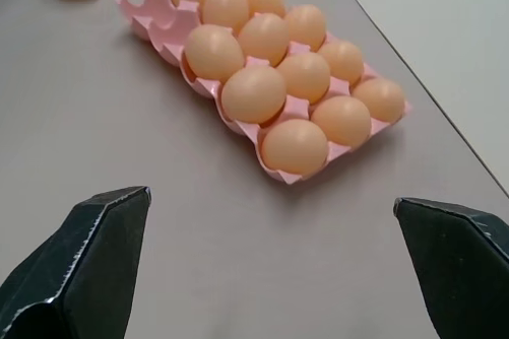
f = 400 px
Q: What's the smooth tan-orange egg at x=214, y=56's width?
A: Best guess: 3.9 centimetres.
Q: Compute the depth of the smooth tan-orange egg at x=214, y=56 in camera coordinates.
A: About 28.7 centimetres.
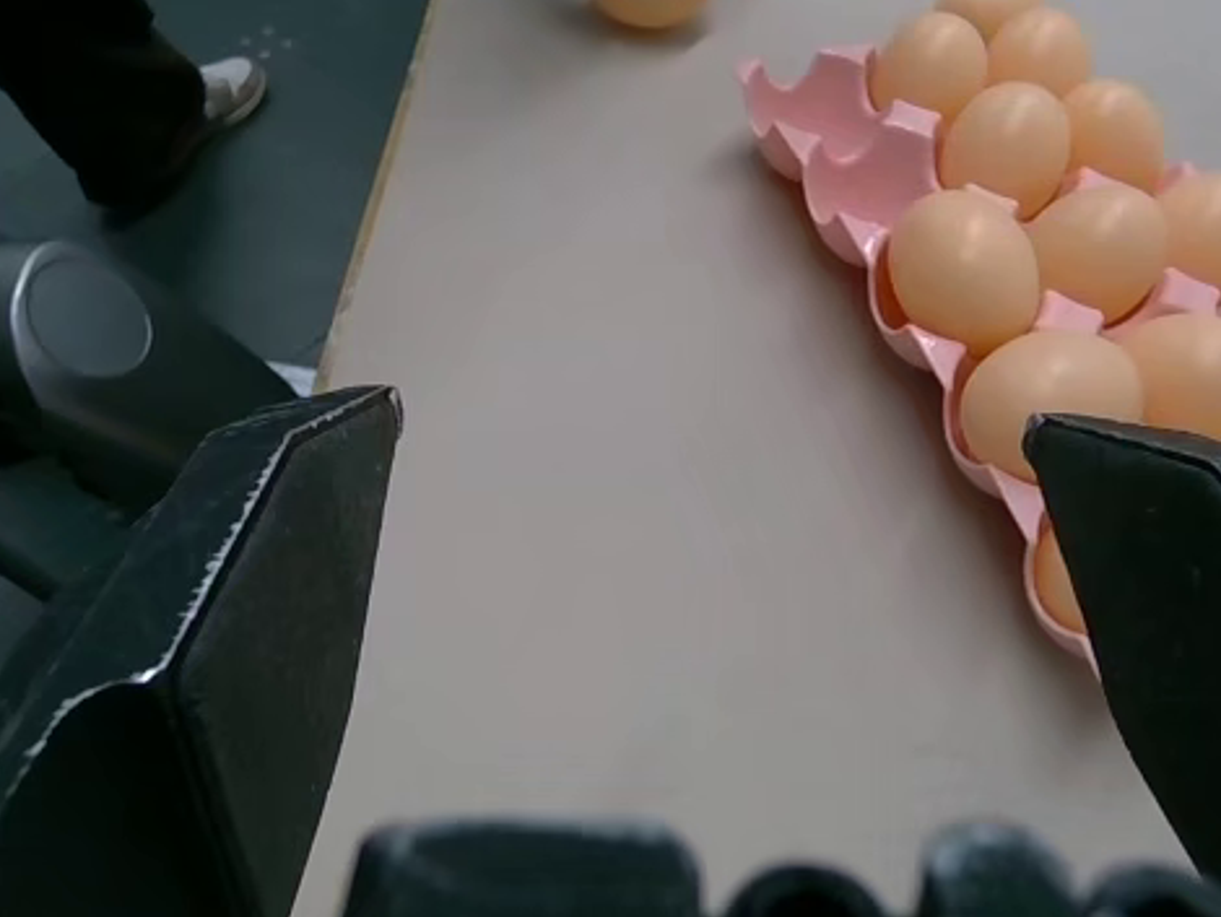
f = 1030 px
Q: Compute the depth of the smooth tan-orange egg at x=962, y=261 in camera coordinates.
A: About 28.3 centimetres.
